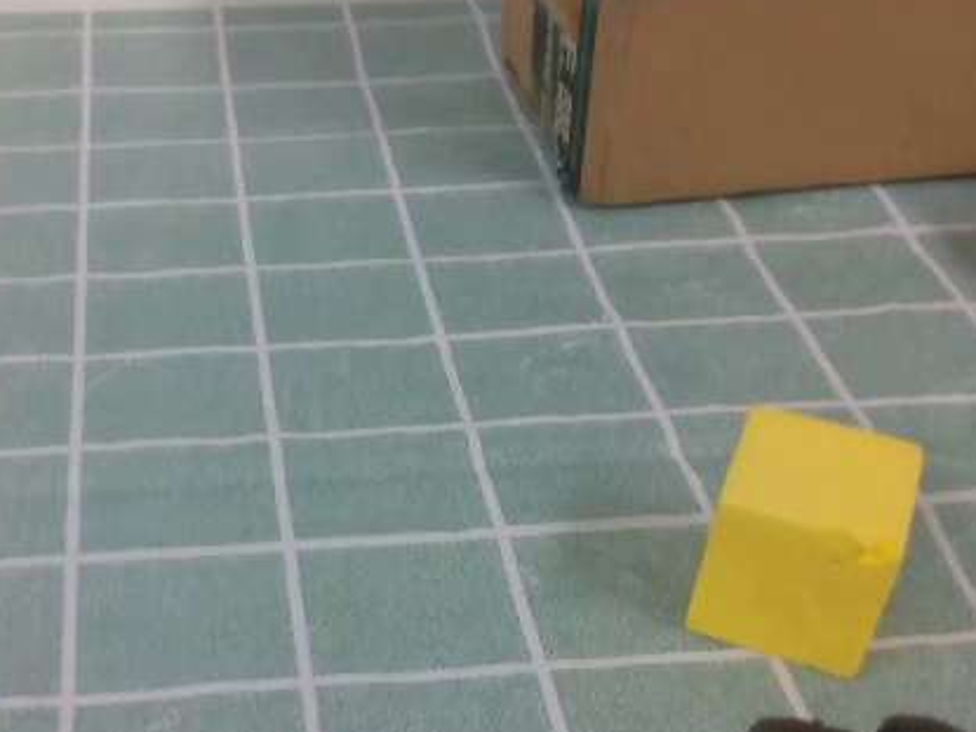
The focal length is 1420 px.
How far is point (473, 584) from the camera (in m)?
0.311
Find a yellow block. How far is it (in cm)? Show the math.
Position in the image: (807, 549)
Endpoints: (774, 654), (842, 426)
Span in the image = √((842 - 774)² + (654 - 426)²) = 238 px
Real span ≈ 4.8 cm
Depth = focal length × real span / span in the image = 1420 × 4.8 / 238 = 28.6 cm
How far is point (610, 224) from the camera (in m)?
0.426
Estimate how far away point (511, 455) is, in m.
0.345
